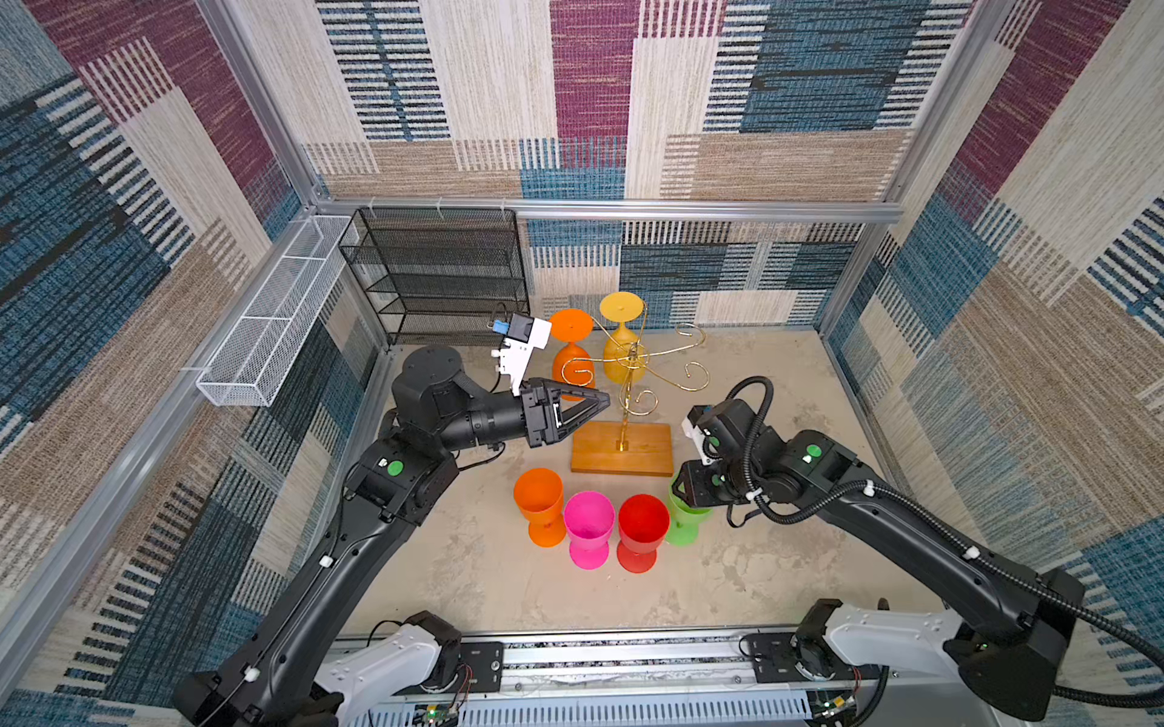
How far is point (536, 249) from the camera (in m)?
1.08
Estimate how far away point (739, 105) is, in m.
0.83
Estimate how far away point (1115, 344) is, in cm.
57.7
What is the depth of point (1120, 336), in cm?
57.0
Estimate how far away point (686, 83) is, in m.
0.80
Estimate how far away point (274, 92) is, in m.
0.80
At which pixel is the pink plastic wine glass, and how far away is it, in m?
(590, 516), 0.816 m
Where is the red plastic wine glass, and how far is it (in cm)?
(644, 519), 78.0 cm
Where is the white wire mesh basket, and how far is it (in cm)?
(249, 368), 71.3 cm
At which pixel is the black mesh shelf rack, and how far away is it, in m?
(409, 260), 1.077 m
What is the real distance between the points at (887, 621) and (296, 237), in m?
1.12
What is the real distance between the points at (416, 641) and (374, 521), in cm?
29.4
